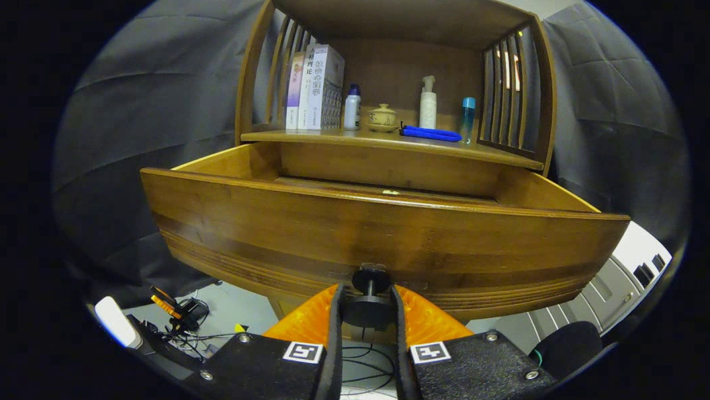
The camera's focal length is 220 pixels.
**Question:** distance camera the blue strap at pixel (430, 134)
Reply in plain English.
**Answer:** From the lens, the blue strap at pixel (430, 134) is about 44.1 cm away.

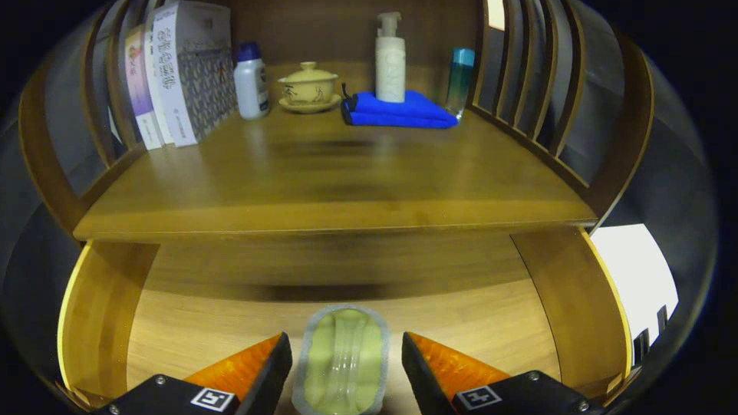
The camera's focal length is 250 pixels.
**Question:** distance camera the spot at (536, 357)
Reply in plain English.
**Answer:** From the lens, the spot at (536, 357) is about 17.3 cm away.

